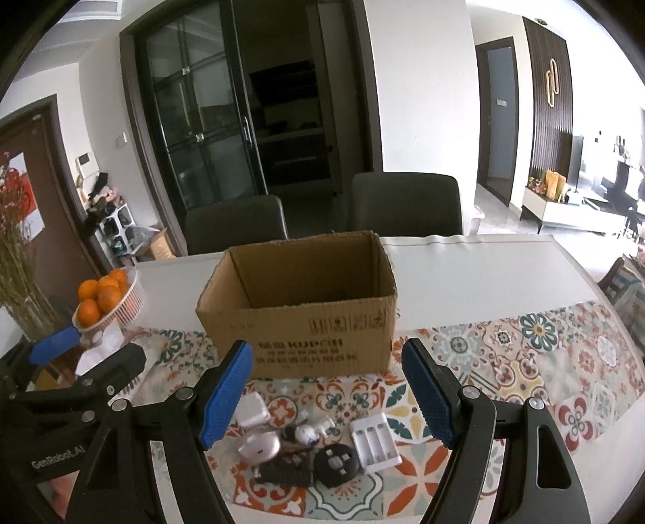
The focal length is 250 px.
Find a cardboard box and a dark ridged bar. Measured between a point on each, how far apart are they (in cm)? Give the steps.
Cardboard box: pixel (298, 315), depth ≈ 25.5 cm
Dark ridged bar: pixel (284, 472), depth ≈ 22.0 cm
Gap in the image plane ≈ 18.8 cm
Depth gap = 25.5 − 22.0 = 3.5 cm
Distance = √(gap in the image plane² + depth gap²) = √(18.8² + 3.5²) = 19.1 cm
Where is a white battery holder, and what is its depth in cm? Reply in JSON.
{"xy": [374, 441], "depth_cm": 25.5}
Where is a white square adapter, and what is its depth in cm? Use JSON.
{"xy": [252, 415], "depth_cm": 28.0}
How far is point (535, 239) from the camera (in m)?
0.543
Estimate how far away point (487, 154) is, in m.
2.740
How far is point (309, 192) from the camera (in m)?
2.977
